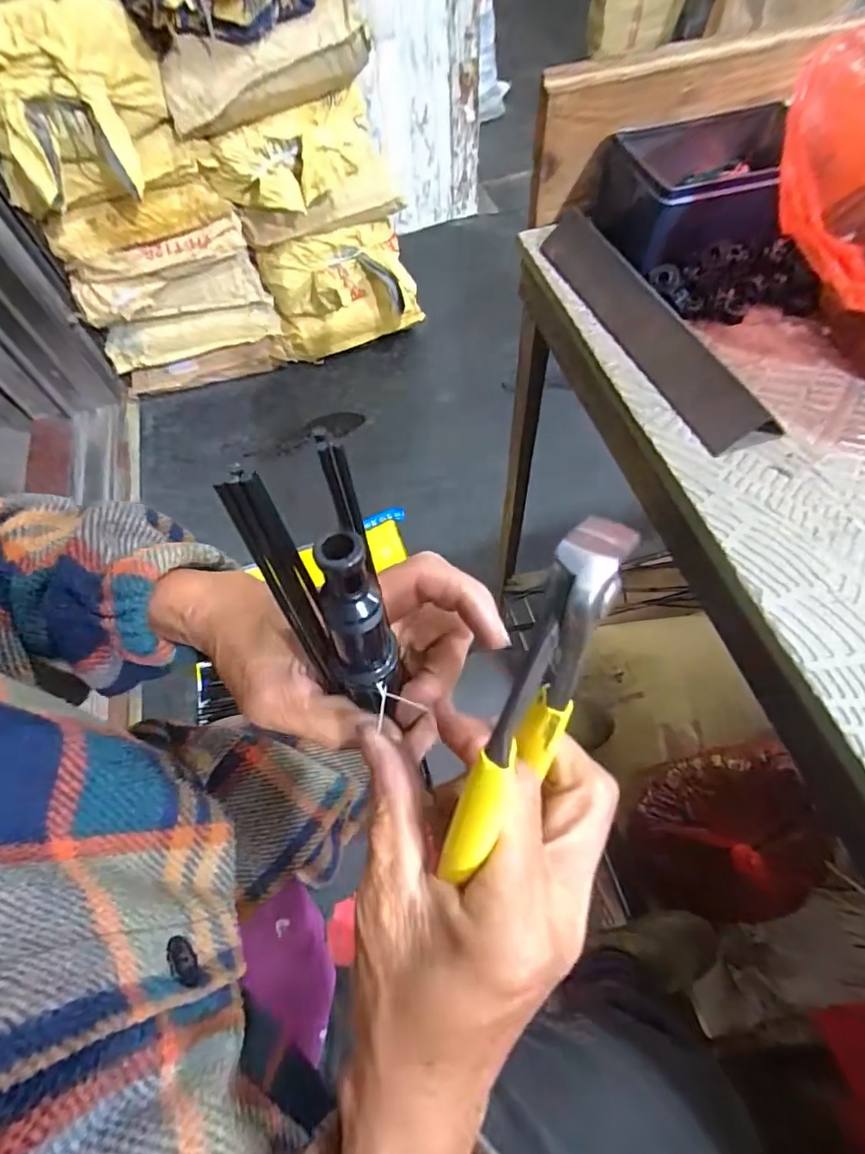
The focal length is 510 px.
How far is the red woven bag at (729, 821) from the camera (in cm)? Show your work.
Opposite edges: (626, 838), (829, 838)
Actual span ~ 30.5 cm
Span in the image = 829 - 626 = 203 px
Distance = focal length * actual span / span in the image = 510 * 30.5 / 203 = 76.6 cm
